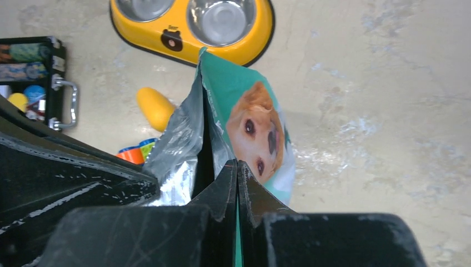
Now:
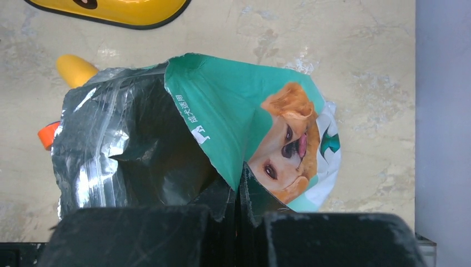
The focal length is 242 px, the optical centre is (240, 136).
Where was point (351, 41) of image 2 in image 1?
[417, 108]
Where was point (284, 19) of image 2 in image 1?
[352, 79]
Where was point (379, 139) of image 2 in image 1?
[437, 210]
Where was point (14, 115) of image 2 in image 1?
[93, 134]
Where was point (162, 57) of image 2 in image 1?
hidden
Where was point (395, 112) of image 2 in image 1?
[458, 185]
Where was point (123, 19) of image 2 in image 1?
hidden
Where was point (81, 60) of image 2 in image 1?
[159, 95]
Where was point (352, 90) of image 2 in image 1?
[414, 157]
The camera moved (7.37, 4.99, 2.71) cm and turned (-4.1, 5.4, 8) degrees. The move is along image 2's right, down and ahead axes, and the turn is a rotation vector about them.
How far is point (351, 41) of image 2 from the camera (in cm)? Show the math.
In image 1: (417, 108)
Lens distortion: small
With the camera's turn undone = (417, 108) rotated by (4.1, -5.4, -8) degrees = (380, 71)
Shift in y = 71 - 41 = 30 px
Pixels from centre = 71 - 136 = -65 px
Depth = (focal length * move down - pixels from centre * move ahead) / shift = (242 * 4.99 - (-65) * 2.71) / 30 = (1207.58 - (-176.15)) / 30 = 1383.73 / 30 = 46.1 cm
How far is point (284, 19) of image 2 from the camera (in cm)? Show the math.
In image 1: (352, 79)
Lens distortion: small
With the camera's turn undone = (352, 79) rotated by (4.1, -5.4, -8) degrees = (318, 50)
Shift in x = 318 - 284 = 34 px
Pixels from centre = 318 - 240 = 78 px
Depth = (focal length * move right - pixels from centre * move ahead) / shift = (242 * 7.37 - 78 * 2.71) / 34 = (1783.54 - 211.38) / 34 = 1572.16 / 34 = 46.2 cm
